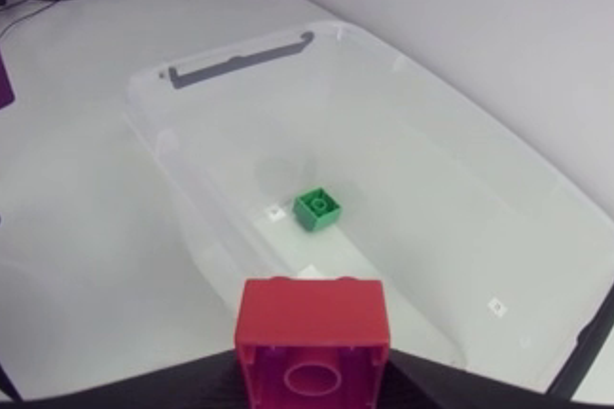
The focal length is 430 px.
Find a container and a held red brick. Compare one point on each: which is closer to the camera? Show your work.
Container: at (226, 65), depth: about 27.3 cm
Held red brick: at (311, 345), depth: about 9.2 cm
Depths: 9.2 < 27.3
Closer: held red brick
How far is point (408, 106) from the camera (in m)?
0.296
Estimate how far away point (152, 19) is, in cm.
63.5
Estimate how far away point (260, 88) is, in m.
0.306
